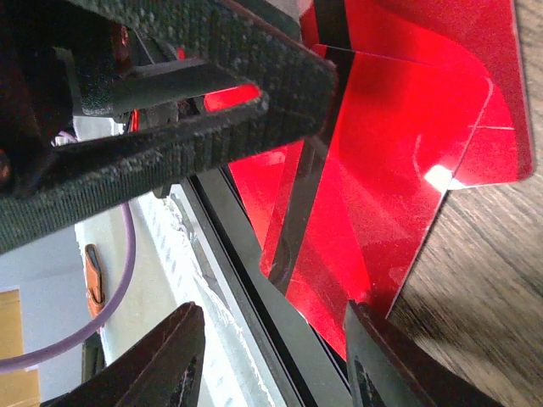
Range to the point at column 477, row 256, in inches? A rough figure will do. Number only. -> 3
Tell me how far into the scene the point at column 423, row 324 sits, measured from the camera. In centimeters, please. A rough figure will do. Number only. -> 8
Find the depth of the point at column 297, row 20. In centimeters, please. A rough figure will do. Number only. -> 11
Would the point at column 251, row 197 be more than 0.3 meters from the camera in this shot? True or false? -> false
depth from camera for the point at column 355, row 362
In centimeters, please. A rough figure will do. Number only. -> 9
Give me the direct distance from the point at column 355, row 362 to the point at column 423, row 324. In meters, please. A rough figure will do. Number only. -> 0.02
